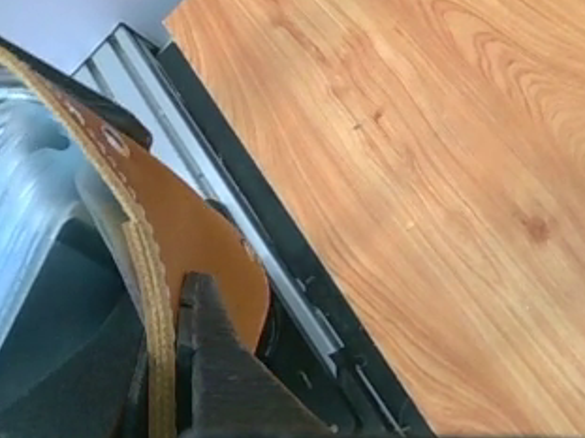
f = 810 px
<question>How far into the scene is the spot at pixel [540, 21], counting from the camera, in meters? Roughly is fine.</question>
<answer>0.50</answer>
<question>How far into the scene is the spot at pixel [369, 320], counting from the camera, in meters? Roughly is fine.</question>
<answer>0.50</answer>
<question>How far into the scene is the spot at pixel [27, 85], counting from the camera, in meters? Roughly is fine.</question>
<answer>0.13</answer>
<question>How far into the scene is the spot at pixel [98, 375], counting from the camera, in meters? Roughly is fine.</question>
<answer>0.09</answer>
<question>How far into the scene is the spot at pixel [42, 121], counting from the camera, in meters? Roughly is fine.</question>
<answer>0.12</answer>
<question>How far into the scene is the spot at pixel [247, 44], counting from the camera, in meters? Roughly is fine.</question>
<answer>0.62</answer>
